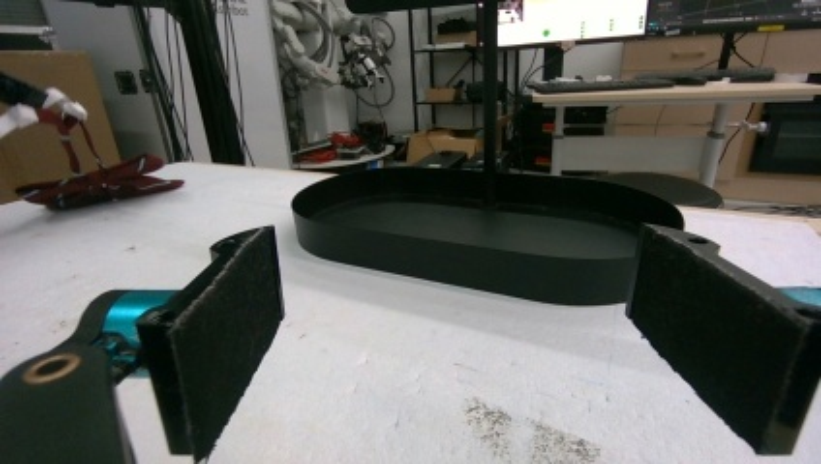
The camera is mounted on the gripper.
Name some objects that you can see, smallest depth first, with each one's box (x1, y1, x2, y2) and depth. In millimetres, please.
- black oval tray: [292, 168, 684, 305], 328 mm
- dark red bag: [15, 110, 184, 209], 503 mm
- black keyboard: [635, 68, 776, 83], 1423 mm
- black keyboard: [527, 79, 674, 95], 1433 mm
- cardboard box: [0, 50, 120, 203], 1471 mm
- wooden desk: [532, 83, 821, 188], 1647 mm
- cardboard box: [407, 116, 511, 164], 2779 mm
- cardboard box: [434, 31, 478, 46], 3055 mm
- cardboard box: [426, 87, 463, 102], 3110 mm
- black metal shelf: [407, 8, 515, 131], 3217 mm

